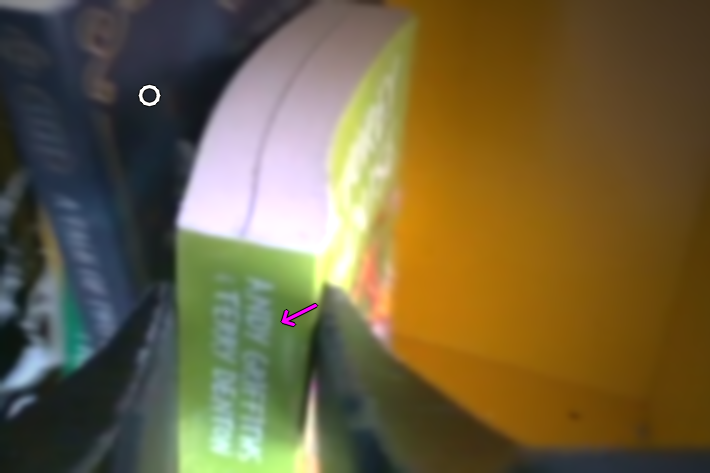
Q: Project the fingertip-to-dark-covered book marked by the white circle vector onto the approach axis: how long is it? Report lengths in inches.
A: 1.5
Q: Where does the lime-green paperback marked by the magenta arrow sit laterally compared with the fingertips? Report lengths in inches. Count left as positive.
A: -0.2
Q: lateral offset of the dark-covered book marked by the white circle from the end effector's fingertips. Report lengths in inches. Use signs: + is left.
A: 0.8
